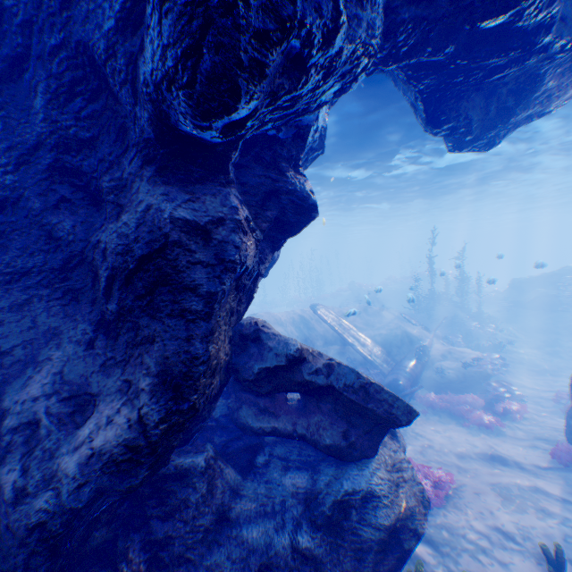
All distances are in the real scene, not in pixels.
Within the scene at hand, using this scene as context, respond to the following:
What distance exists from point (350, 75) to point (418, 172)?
2022 cm

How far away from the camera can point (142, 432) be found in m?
3.13

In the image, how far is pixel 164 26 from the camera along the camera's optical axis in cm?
251

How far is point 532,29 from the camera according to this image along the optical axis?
14.9ft

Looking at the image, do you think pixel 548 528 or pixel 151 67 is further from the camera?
pixel 548 528

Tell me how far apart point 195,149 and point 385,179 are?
871 inches

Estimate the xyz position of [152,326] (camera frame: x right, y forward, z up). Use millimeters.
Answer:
(-1673, 3582, -509)

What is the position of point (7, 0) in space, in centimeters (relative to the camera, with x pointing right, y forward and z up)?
(-345, 354, 354)

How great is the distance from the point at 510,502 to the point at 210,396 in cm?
895

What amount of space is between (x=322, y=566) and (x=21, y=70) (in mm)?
7885

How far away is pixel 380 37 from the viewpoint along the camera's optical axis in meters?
3.95

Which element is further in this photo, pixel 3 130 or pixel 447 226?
pixel 447 226

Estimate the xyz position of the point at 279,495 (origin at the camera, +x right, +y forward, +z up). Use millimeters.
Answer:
(-108, 4602, -3372)

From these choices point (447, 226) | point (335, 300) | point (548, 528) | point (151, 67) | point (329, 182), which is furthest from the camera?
point (447, 226)

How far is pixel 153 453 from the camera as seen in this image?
318 centimetres

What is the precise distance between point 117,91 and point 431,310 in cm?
2663

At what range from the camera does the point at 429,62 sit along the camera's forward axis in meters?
5.07

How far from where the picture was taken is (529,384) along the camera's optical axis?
17.4 meters

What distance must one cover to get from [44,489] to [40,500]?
103 millimetres

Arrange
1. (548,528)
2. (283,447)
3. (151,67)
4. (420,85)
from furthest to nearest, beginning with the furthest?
(548,528) > (420,85) > (283,447) > (151,67)

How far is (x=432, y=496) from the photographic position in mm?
7469

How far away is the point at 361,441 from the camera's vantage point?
16.1 feet

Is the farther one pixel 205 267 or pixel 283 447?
pixel 283 447
